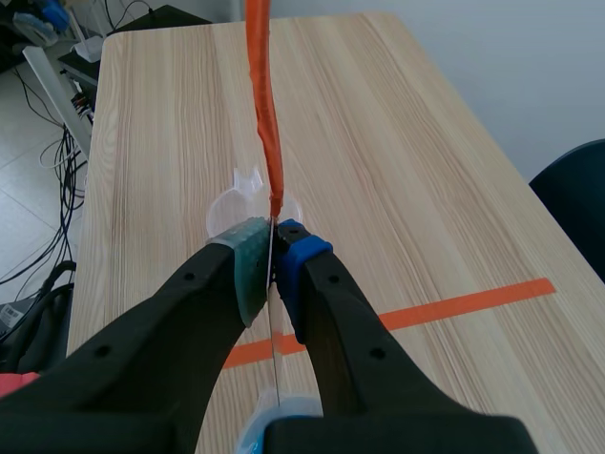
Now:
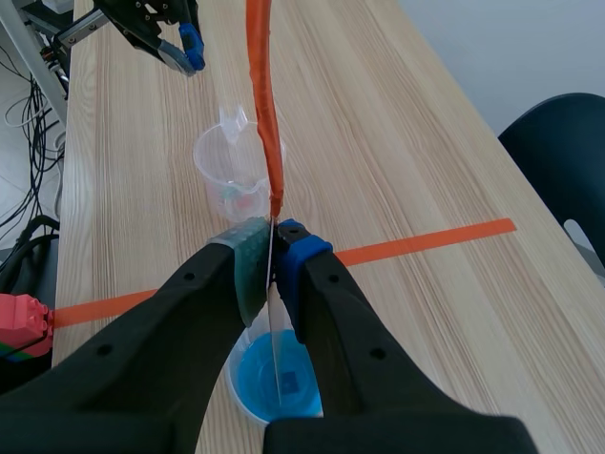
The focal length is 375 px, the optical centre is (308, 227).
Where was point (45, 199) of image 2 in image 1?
[74, 237]
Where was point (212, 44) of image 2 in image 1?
[232, 97]
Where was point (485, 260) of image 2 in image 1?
[521, 328]
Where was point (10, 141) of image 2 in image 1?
[43, 180]
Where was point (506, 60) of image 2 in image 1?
[534, 94]
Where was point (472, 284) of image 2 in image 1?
[508, 356]
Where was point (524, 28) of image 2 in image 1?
[552, 62]
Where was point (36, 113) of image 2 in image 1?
[68, 155]
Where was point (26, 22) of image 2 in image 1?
[61, 71]
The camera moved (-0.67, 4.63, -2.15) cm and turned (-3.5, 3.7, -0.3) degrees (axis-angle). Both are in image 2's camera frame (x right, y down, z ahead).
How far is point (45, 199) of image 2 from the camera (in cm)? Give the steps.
Match in image 1: (74, 237)
Lens distortion: small
With the camera's turn undone = (74, 237) rotated by (3.5, -3.7, 0.3) degrees = (39, 213)
Parallax in y = 213 − 199 = 14 px
Pixels from centre = 213 − 227 = -14 px
Depth = (focal length × move down − pixels from centre × move ahead) / parallax = (375 × 4.63 − (-14) × (-2.15)) / 14 = (1736.25 − 30.1) / 14 = 1706.15 / 14 = 121.9 cm
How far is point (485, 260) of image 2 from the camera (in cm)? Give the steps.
Match in image 1: (521, 328)
Lens distortion: small
With the camera's turn undone = (521, 328) rotated by (3.5, -3.7, 0.3) degrees = (487, 302)
Parallax in y = 302 − 260 = 42 px
Pixels from centre = 302 − 227 = 75 px
Depth = (focal length × move down − pixels from centre × move ahead) / parallax = (375 × 4.63 − 75 × (-2.15)) / 42 = (1736.25 − (-161.25)) / 42 = 1897.5 / 42 = 45.2 cm
